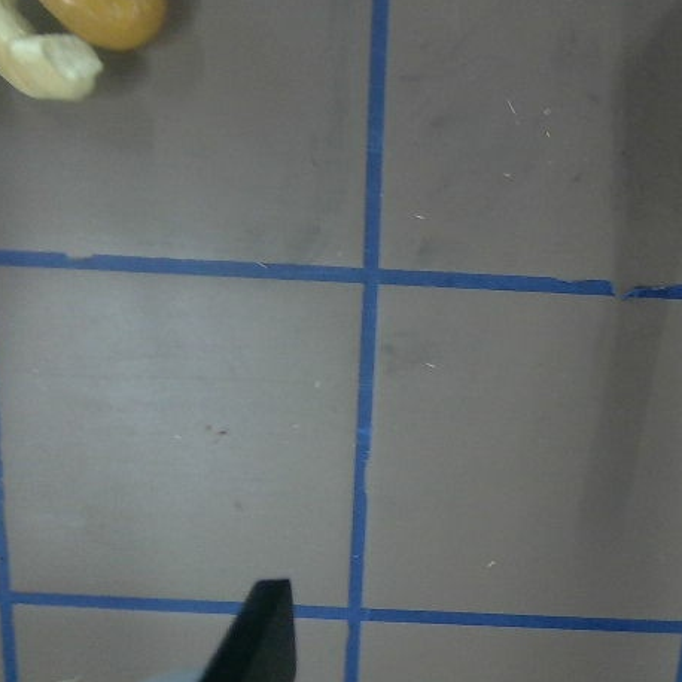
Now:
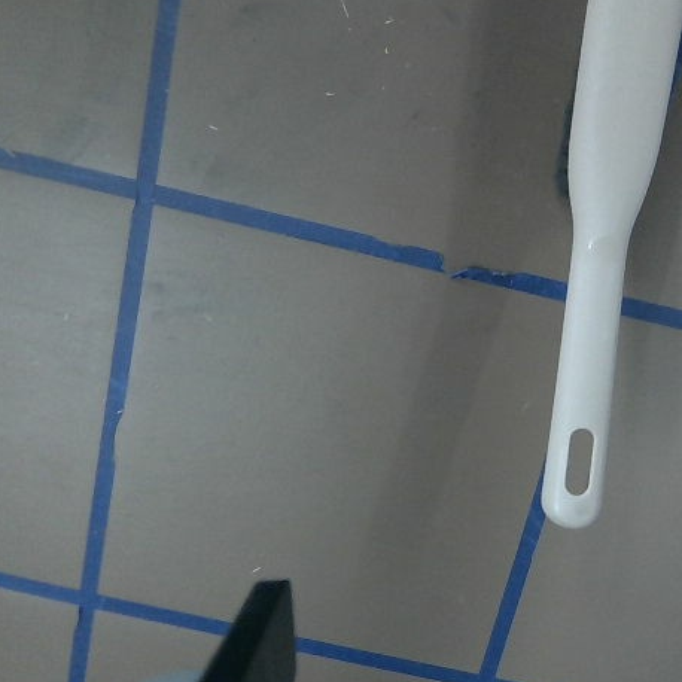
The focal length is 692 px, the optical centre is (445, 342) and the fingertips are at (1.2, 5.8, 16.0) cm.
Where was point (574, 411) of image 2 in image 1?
out of view
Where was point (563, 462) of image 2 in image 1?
out of view
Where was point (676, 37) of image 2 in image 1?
out of view
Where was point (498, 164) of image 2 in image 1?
[647, 204]
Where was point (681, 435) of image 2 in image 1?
out of view
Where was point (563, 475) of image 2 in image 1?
out of view
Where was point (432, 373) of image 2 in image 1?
[614, 377]
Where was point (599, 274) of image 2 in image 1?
out of view
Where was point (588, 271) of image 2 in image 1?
out of view
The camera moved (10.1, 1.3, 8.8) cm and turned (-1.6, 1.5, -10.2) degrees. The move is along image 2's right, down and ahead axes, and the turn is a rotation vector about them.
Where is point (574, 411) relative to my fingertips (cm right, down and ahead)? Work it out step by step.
Same point in image 1: out of view, so can't triangulate
Depth ≈ 28.1 cm
Right of the camera = (x − centre x) × depth / focal length = (574 − 445) × 28.1 / 692 = 5.2 cm
Down from the camera = (y − centre y) × depth / focal length = (411 − 342) × 28.1 / 692 = 2.8 cm
Offset = (right, down, depth) − fingertips = (5.2, 2.8, 28.1) − (1.2, 5.8, 16.0) = (4.0, -3.0, 12.1) cm
Is that point where the fingertips would close? no
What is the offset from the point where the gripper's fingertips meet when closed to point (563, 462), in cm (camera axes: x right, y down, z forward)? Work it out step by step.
Same point in image 1: out of view, so can't triangulate
Depth ≈ 28.3 cm
Right of the camera = (x − centre x) × depth / focal length = (563 − 445) × 28.3 / 692 = 4.8 cm
Down from the camera = (y − centre y) × depth / focal length = (462 − 342) × 28.3 / 692 = 4.9 cm
Offset = (right, down, depth) − fingertips = (4.8, 4.9, 28.3) − (1.2, 5.8, 16.0) = (3.6, -0.9, 12.3) cm
Is that point where the fingertips would close? no
